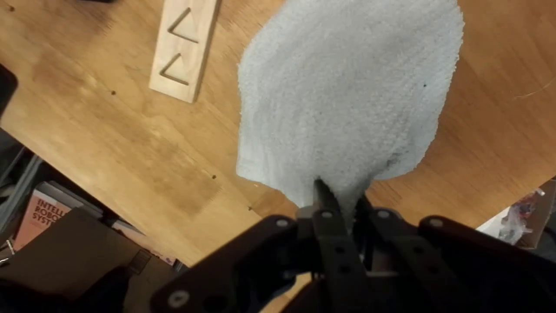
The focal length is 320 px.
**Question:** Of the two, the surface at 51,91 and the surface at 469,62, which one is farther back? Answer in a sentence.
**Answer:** Between the surface at 51,91 and the surface at 469,62, the one lying at greater depth is the surface at 51,91.

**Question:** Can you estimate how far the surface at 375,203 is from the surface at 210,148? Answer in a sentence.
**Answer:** Going straight from the surface at 210,148 to the surface at 375,203 covers 23 cm.

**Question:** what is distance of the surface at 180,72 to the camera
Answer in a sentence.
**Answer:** From the lens, the surface at 180,72 is about 37 cm away.

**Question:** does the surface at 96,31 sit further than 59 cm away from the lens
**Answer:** no

